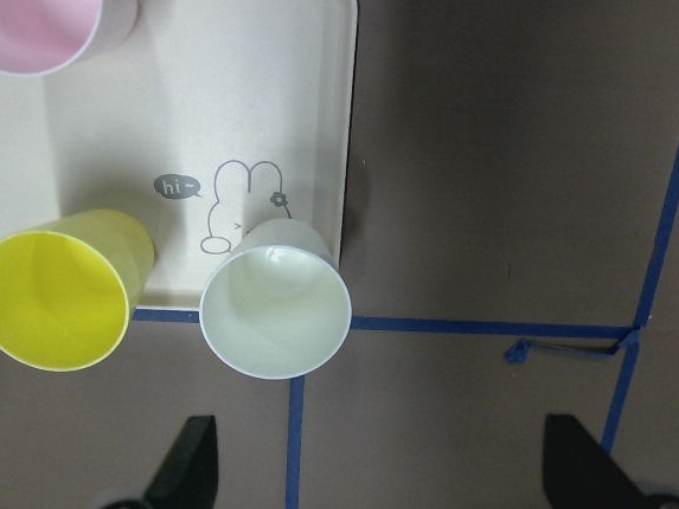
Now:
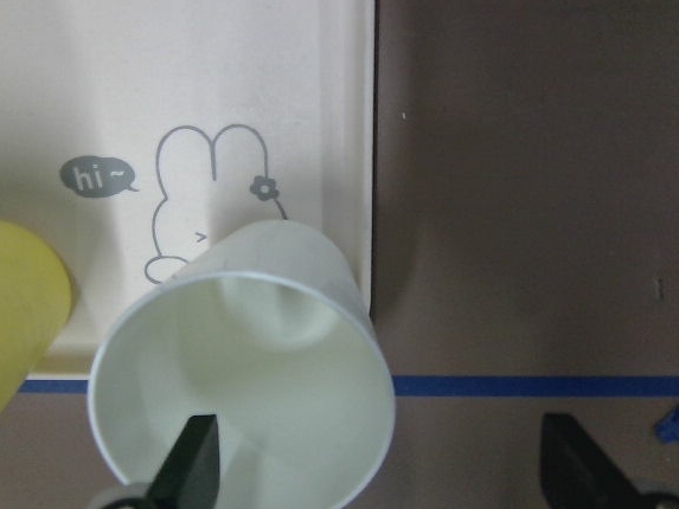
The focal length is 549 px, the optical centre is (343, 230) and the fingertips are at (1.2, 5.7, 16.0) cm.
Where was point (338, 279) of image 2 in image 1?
[321, 253]
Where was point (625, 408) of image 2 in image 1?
[487, 341]
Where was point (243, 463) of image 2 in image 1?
[266, 350]
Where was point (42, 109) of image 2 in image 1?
[146, 144]
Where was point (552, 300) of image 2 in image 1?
[447, 273]
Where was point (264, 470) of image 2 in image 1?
[278, 353]
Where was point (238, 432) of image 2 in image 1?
[262, 337]
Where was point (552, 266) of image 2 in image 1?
[447, 254]
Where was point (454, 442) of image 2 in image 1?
[385, 358]
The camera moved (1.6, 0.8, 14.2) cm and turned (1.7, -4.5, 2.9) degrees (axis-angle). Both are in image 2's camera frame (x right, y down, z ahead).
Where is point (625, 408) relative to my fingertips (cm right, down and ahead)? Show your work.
Same point in image 1: (487, 341)
Lens distortion: small
Corrected for the turn = (487, 341) rotated by (-1.7, 4.5, -2.9) degrees = (541, 352)
Shift in x = 541 − 625 = -84 px
Pixels from centre = 541 − 343 = 198 px
Depth = (focal length × move right − pixels from centre × move ahead) ÷ shift = (549 × 1.6 − 198 × 14.2) ÷ (-84) = (878.4 − 2811.6) ÷ (-84) = -1933.2 ÷ (-84) = 23.0 cm
Right of the camera = (x − centre x) × depth ÷ focal length = (625 − 343) × 23.0 ÷ 549 = 11.8 cm
Down from the camera = (y − centre y) × depth ÷ focal length = (408 − 230) × 23.0 ÷ 549 = 7.5 cm
Offset = (right, down, depth) − fingertips = (11.8, 7.5, 23.0) − (1.2, 5.7, 16.0) = (10.6, 1.8, 7.0) cm
Between the fingers? no
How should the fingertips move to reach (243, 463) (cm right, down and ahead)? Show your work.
Same point in image 1: (266, 350)
Lens distortion: small
Corrected for the turn = (266, 350) rotated by (-1.7, 4.5, -2.9) degrees = (316, 369)
Shift in y = 369 − 463 = -94 px
Pixels from centre = 369 − 230 = 139 px
Depth = (focal length × move down − pixels from centre × move ahead) ÷ shift = (549 × 0.8 − 139 × 14.2) ÷ (-94) = (439.2 − 1973.8) ÷ (-94) = -1534.6 ÷ (-94) = 16.3 cm
Right of the camera = (x − centre x) × depth ÷ focal length = (243 − 343) × 16.3 ÷ 549 = -3.0 cm
Down from the camera = (y − centre y) × depth ÷ focal length = (463 − 230) × 16.3 ÷ 549 = 6.9 cm
Offset = (right, down, depth) − fingertips = (-3.0, 6.9, 16.3) − (1.2, 5.7, 16.0) = (-4.2, 1.2, 0.3) cm
Between the fingers? maybe
